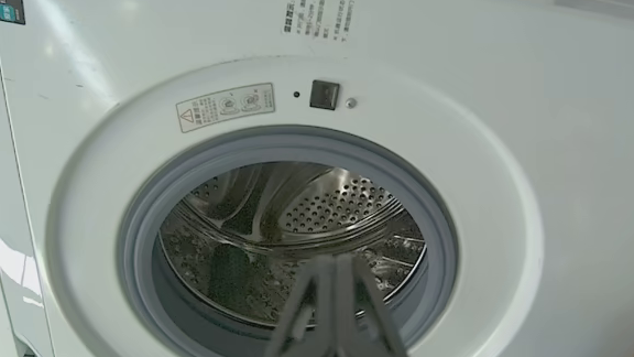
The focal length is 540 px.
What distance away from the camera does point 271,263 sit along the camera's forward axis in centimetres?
98.8

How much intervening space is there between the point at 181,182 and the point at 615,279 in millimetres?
442

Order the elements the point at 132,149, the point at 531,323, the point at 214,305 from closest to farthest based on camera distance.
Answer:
the point at 132,149 < the point at 531,323 < the point at 214,305

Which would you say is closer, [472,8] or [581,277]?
[472,8]

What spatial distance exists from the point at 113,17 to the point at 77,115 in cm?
8.7

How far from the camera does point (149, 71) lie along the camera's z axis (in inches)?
16.53

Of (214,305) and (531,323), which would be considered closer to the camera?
(531,323)

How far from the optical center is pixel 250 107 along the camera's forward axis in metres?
0.458

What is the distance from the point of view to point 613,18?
0.410m

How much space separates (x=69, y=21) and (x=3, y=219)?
20.6 cm

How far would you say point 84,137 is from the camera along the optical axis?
0.450m

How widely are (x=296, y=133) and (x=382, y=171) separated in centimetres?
8.3

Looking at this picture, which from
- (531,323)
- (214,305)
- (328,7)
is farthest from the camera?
(214,305)

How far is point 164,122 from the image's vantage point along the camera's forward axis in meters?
0.461

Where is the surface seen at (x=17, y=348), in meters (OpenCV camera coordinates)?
(-0.338, 0.191, 0.594)

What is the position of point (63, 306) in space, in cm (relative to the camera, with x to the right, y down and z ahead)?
(-26.3, 13.2, 55.3)

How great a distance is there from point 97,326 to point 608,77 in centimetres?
55.3

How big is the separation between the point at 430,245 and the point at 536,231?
100 mm

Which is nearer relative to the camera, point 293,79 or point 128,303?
point 293,79

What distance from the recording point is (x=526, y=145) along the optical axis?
0.458m

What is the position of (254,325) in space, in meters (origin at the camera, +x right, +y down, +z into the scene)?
(-0.084, 0.196, 0.710)

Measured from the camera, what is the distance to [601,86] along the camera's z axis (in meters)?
0.434

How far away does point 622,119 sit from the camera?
450mm
